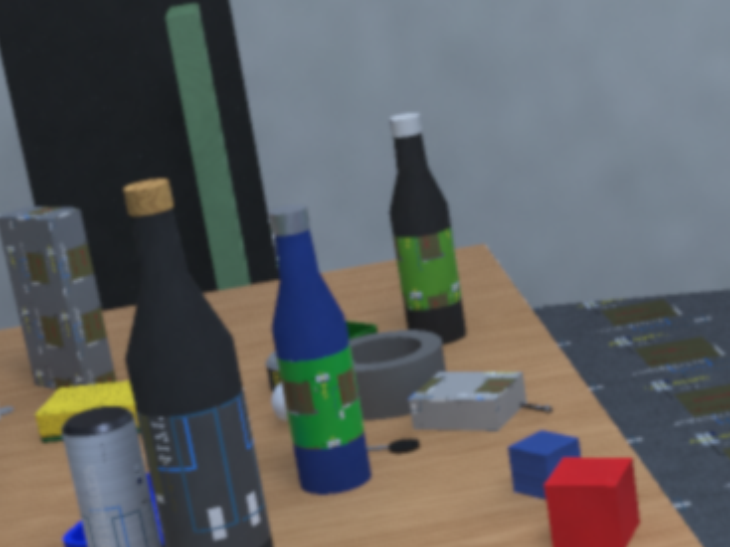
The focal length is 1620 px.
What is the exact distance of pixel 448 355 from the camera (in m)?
1.607

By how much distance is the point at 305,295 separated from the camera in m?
1.268

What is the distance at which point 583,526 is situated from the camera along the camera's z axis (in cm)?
111.8

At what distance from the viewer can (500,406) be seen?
138.2cm

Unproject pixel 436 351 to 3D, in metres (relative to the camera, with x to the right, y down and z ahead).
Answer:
(0.065, 0.071, 1.470)

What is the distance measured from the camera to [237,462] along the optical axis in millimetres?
1099

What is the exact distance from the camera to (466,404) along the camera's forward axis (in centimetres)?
138.4

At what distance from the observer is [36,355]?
67.36 inches

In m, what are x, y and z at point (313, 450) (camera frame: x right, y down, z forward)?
(-0.041, 0.142, 1.293)

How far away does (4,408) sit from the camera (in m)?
1.660

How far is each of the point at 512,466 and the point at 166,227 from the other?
345mm
